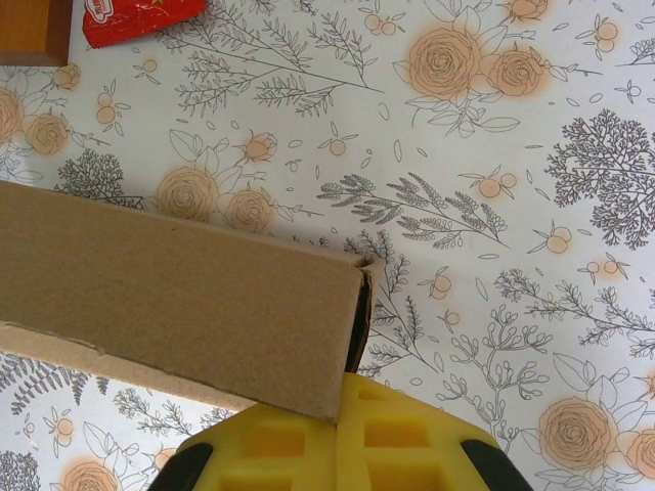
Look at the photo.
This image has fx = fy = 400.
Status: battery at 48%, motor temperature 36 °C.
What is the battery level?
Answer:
48%
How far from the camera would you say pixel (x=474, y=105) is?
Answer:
About 22.7cm.
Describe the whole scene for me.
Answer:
A long brown cardboard box lies across a white surface printed with orange flowers and dark line-drawn plants. Yellow gripper fingers are at the bottom of the view, next to the box's end. In the top left there is part of a red packet beside a brown wooden-looking object.
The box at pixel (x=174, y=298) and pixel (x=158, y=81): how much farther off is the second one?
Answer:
15.3cm more distance.
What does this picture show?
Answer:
It shows a brown cardboard box on a floral-patterned surface, with a yellow gripper at the bottom edge and part of a red packet near the top left.
